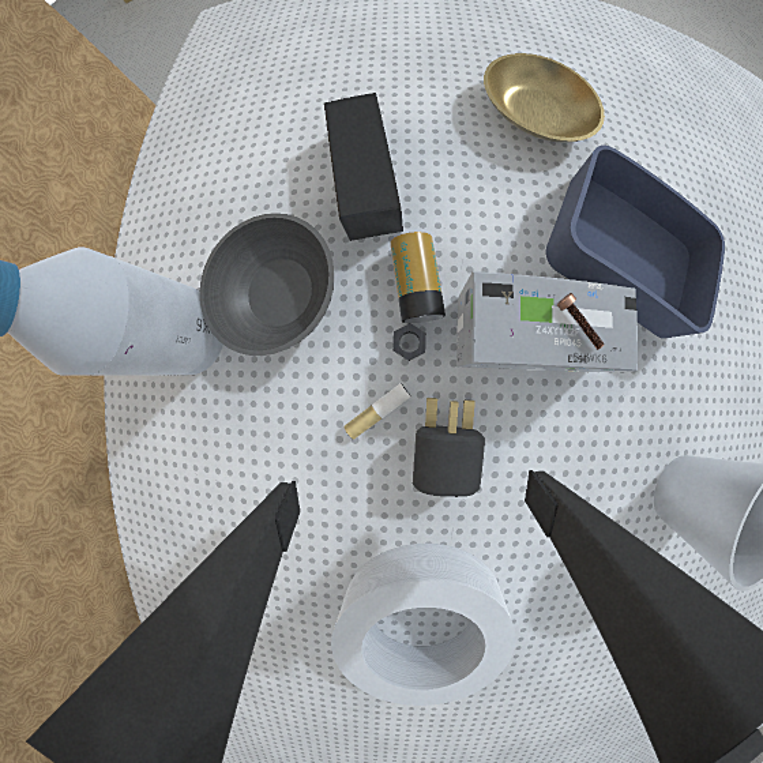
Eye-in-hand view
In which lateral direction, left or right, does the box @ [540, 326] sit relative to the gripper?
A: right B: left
A
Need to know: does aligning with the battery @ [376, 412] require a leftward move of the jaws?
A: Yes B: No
A
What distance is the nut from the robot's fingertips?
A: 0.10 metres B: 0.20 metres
A
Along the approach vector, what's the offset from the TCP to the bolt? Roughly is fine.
0.03 metres.
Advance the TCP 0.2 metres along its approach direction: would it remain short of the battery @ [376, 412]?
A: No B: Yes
A
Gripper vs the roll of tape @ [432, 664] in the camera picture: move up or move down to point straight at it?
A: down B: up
A
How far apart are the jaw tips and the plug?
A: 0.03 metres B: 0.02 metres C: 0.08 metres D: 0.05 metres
D
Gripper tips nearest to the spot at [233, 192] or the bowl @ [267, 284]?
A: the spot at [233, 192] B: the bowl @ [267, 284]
B
